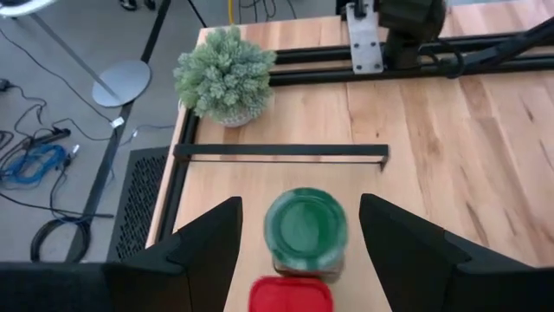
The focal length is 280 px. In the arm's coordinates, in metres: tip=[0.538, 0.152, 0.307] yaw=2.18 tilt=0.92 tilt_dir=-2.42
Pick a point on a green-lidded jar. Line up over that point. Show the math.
Green-lidded jar: pixel (305, 225)
Where the gripper would land: (311, 238)
Offset right in the picture ≈ -0.003 m
Offset up in the picture ≈ 0.007 m
Picture right, in the arm's axes = (cos(yaw), sin(yaw)) = (cos(2.18), sin(2.18)) = (-0.572, 0.820)
Picture up, in the arm's axes = (-sin(yaw), cos(yaw)) = (-0.820, -0.572)
Move = offset right × picture right + offset up × picture up = -0.003 × (-0.572, 0.820) + 0.007 × (-0.820, -0.572) = (-0.004, -0.006) m
New position = tip + move = (0.538, 0.152) + (-0.004, -0.006) = (0.534, 0.146) m
Length of the move = √((-0.004)² + (-0.006)²) = 0.007 m
Lined up before moving (within 0.02 m)? 0.007 < 0.02, so yes
